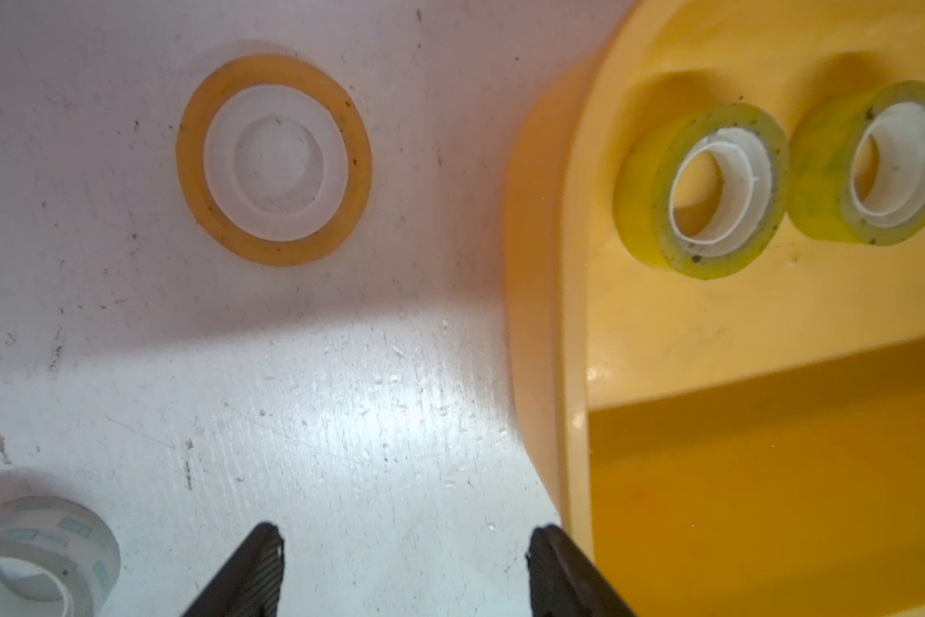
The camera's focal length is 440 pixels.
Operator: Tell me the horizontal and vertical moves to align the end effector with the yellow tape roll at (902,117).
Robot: Move 16.1 centimetres to the right and 7.4 centimetres up.
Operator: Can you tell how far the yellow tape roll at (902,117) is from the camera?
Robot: Approximately 14.1 centimetres.
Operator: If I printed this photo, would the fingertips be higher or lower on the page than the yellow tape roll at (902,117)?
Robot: The fingertips are lower in the photo.
